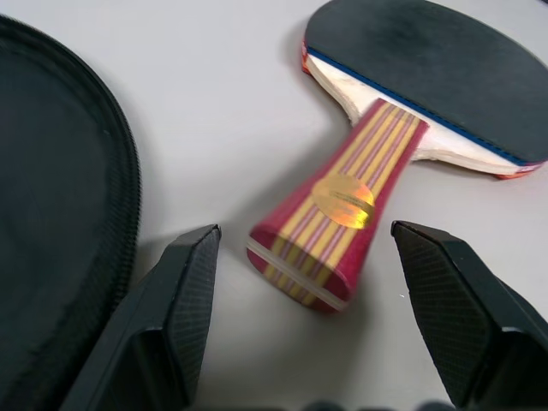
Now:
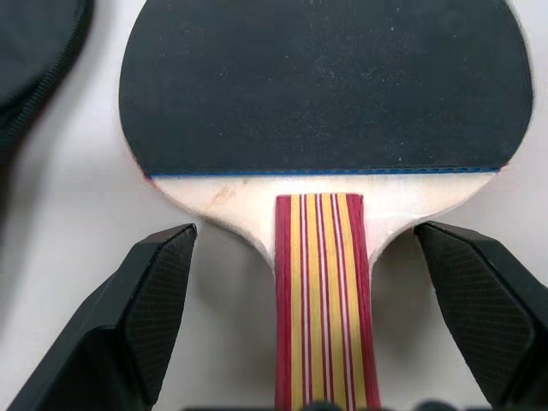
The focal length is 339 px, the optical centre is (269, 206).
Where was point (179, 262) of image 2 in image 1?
on the gripper
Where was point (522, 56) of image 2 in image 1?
out of view
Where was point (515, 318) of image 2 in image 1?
on the gripper
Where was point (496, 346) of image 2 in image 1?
on the gripper
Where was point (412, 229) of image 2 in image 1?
on the gripper
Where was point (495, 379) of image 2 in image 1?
on the gripper
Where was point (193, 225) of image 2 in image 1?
on the gripper
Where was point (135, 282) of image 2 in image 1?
on the gripper
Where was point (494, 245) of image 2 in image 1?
on the gripper
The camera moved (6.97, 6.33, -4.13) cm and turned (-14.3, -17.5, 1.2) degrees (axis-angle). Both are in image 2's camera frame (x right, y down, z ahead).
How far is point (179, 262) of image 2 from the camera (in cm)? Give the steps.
Match in image 1: it moves with the camera, so can't triangulate
Estimated depth ≈ 8.9 cm
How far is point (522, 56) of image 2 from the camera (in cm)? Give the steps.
Match in image 1: out of view, so can't triangulate
Estimated depth ≈ 11.2 cm
